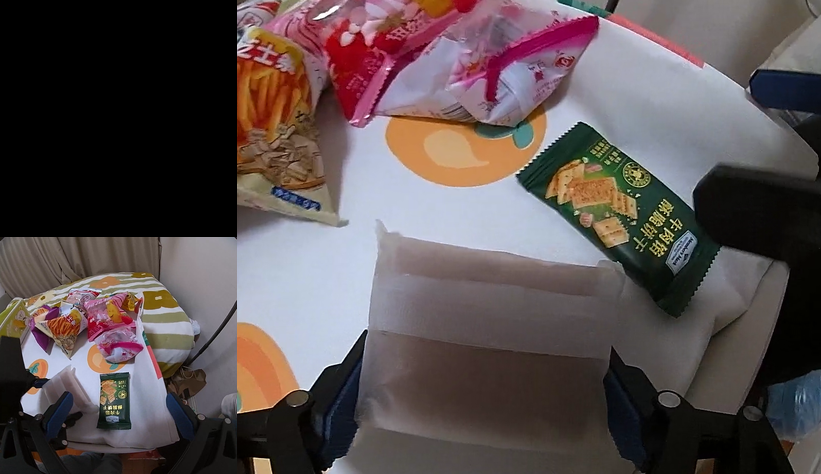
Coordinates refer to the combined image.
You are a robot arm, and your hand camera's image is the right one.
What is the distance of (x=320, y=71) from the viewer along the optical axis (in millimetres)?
115

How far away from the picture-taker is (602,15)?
0.120 m

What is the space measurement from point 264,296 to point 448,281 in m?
0.085

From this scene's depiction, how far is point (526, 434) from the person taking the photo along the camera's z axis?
0.076 meters

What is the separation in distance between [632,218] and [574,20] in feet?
0.314

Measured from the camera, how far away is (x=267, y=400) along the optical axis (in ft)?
0.257

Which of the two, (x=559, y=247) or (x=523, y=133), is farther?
(x=523, y=133)

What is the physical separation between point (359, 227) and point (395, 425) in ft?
0.255

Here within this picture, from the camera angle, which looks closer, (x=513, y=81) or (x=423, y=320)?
(x=423, y=320)

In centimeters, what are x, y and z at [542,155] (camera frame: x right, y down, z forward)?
(0.6, -3.4, 13.0)

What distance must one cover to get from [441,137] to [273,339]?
0.114 metres

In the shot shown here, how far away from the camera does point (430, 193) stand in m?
0.124

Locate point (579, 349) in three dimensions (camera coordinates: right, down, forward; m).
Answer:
(0.015, 0.031, 0.084)

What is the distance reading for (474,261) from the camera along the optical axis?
0.292ft

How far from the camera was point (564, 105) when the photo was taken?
6.01 inches

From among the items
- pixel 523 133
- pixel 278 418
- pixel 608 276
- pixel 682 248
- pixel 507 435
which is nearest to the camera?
pixel 278 418

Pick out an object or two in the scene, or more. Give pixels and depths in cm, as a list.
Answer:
- translucent white plastic container (490,320): 8.2 cm
- dark green cracker packet (619,212): 12.0 cm

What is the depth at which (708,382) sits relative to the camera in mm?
104
